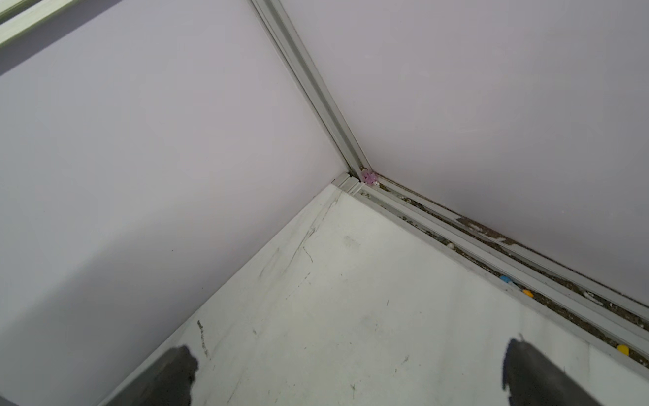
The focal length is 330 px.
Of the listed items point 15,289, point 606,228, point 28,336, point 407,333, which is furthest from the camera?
point 28,336

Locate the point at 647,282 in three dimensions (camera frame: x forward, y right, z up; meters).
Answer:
(0.262, 0.266, -0.060)

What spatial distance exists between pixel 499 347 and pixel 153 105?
467mm

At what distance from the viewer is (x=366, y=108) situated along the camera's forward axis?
1.502ft

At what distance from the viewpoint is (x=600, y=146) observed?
0.212 m

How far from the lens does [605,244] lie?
0.887 feet

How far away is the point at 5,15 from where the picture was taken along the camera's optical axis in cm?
33.9

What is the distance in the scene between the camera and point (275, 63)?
498 mm

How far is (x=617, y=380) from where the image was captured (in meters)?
0.227

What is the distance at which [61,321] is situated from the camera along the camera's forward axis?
48.7cm

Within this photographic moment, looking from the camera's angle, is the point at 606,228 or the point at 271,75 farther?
the point at 271,75

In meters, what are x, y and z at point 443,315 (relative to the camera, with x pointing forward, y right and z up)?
(0.320, 0.115, -0.099)

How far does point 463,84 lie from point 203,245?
1.431 ft

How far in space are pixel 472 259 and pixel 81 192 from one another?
1.590 ft

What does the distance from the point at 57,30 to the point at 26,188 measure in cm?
17.5

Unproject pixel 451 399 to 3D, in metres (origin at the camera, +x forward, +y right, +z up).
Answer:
(0.274, 0.103, -0.146)

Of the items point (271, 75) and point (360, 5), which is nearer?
point (360, 5)

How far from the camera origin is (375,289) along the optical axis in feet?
1.245

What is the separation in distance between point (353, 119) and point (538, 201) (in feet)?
0.969

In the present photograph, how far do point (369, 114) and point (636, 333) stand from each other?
1.142 ft

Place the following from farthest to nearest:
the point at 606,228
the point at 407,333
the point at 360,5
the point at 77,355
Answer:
the point at 77,355
the point at 407,333
the point at 360,5
the point at 606,228

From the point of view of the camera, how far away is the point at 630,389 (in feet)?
0.723

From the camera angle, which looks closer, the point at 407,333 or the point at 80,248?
the point at 407,333
